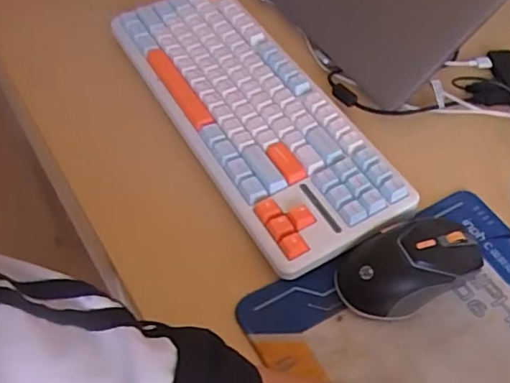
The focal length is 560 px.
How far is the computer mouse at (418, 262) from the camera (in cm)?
43.1
